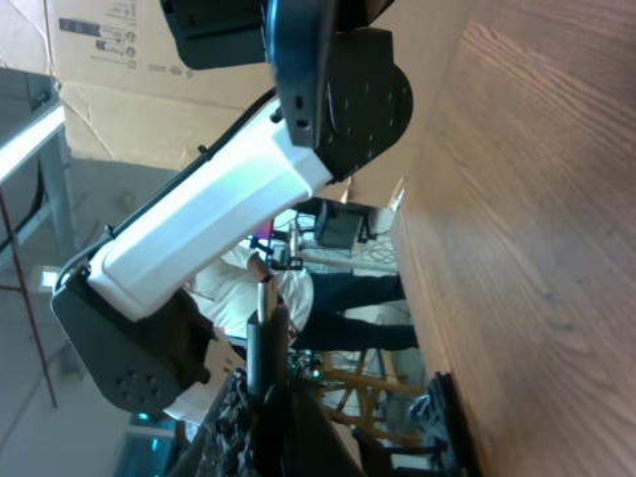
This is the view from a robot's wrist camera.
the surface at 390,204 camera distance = 33.4 inches.
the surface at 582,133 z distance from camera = 15.8 inches.
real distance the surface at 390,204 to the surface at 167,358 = 24.0 inches.
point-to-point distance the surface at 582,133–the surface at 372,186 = 17.7 inches.
